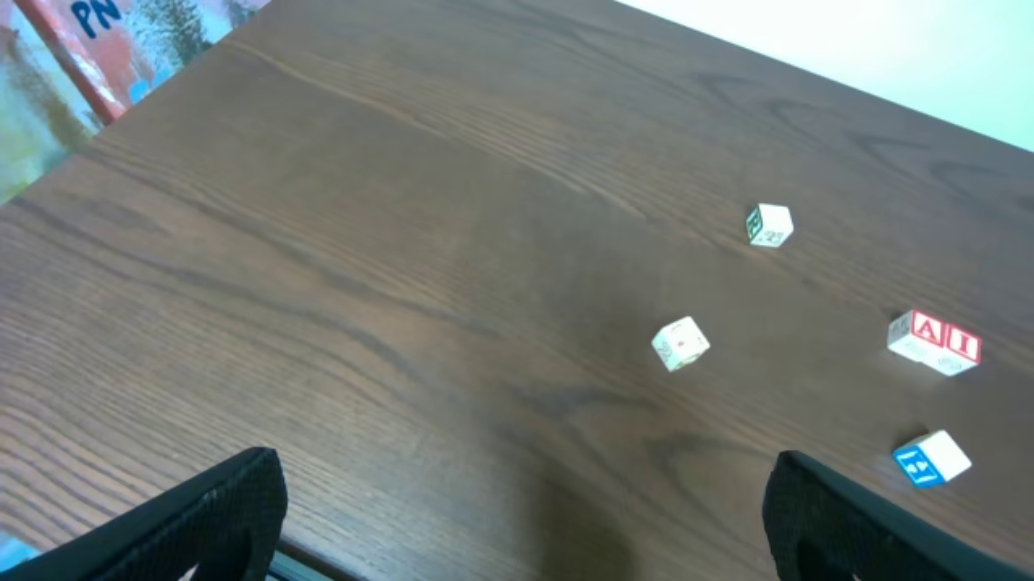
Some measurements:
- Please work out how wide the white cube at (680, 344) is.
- about 0.037 m
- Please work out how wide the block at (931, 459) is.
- about 0.043 m
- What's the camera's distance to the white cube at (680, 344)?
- about 0.425 m
